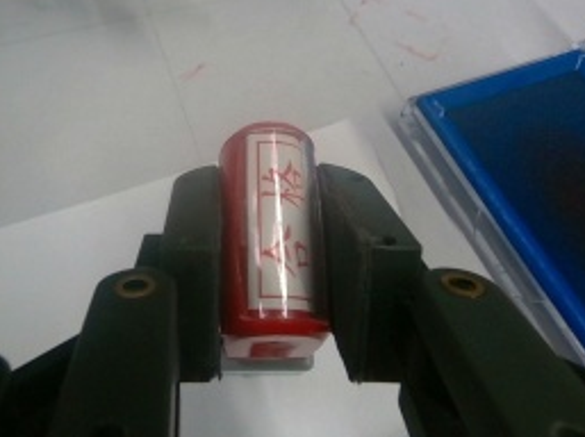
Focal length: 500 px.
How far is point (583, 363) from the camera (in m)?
0.148
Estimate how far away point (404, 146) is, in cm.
20.0
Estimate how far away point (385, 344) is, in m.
0.076
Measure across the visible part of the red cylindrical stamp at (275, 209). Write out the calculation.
True span ≈ 4.5 cm
Edges: (275, 124), (275, 358)
Span in the image = 358 − 124 = 234 px
